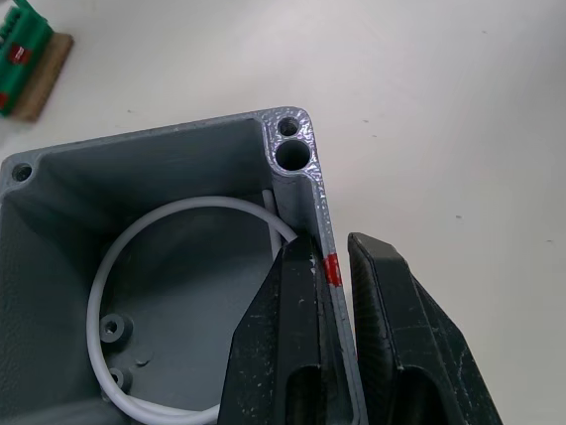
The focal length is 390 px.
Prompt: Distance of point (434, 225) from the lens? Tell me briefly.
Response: The depth is 0.114 m.

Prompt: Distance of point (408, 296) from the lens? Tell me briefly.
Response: The depth is 0.070 m.

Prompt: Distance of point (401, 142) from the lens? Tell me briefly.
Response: The depth is 0.127 m.

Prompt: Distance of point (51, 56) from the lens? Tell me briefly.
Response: The depth is 0.163 m.

